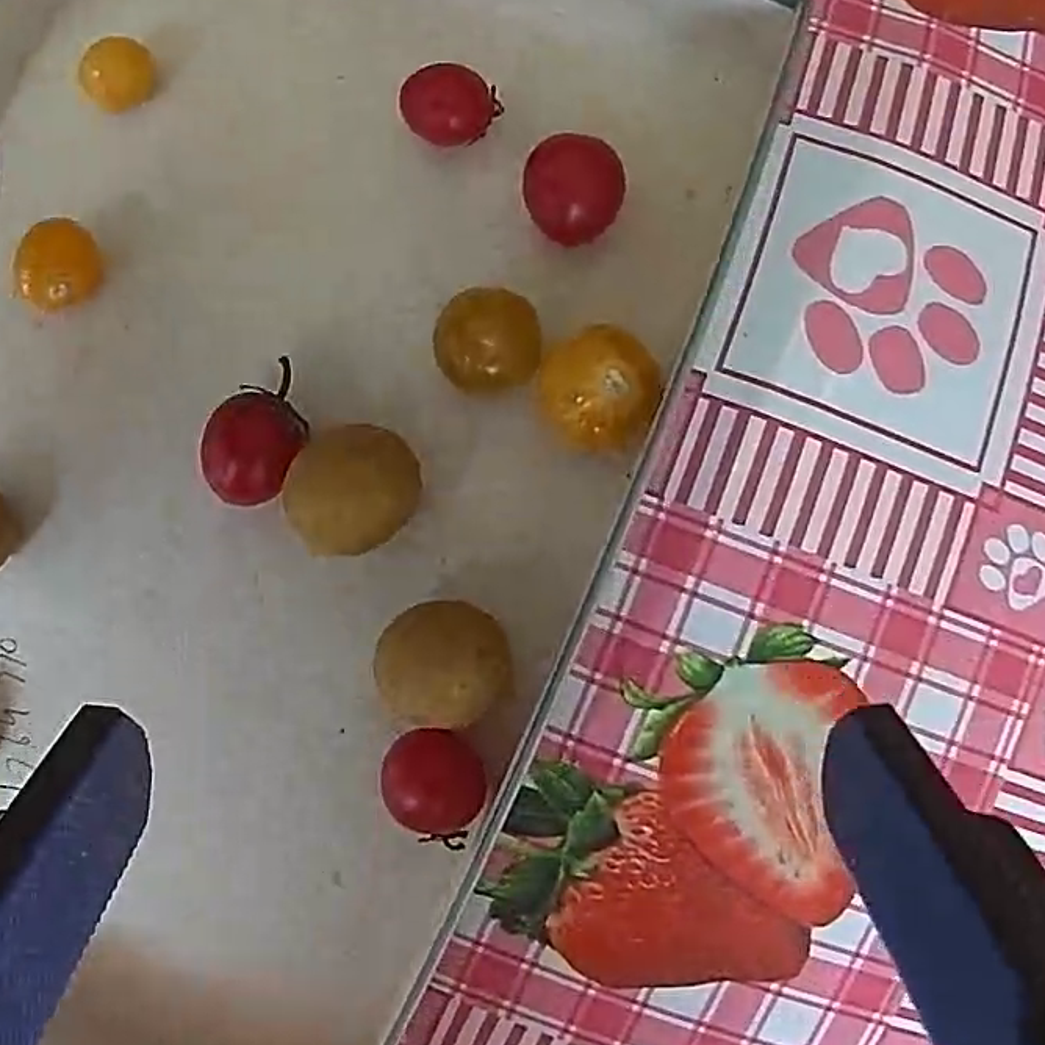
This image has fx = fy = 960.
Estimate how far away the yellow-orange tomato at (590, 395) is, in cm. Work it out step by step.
Actual span ≈ 2.4 cm
Opposite edges: (549, 423), (651, 356)
Span in the image = √((651 − 549)² + (423 − 356)²) = 122 px
Depth = focal length × actual span ÷ span in the image = 960 × 2.4 ÷ 122 = 18.9 cm
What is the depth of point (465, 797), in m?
0.183
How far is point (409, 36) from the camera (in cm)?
22.2
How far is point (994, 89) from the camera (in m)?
0.203
